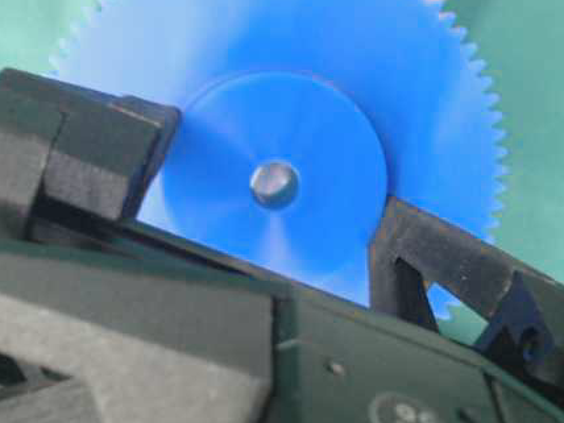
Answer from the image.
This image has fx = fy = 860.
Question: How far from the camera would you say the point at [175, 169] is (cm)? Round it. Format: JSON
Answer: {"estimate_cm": 17}

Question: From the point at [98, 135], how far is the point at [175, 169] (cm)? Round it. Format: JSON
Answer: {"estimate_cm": 4}

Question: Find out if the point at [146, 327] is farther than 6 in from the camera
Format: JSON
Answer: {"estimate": false}

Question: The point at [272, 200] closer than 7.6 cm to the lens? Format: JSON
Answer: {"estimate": false}

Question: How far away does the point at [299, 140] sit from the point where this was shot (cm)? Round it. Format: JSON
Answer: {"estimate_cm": 17}

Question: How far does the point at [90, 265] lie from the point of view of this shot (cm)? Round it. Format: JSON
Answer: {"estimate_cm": 10}

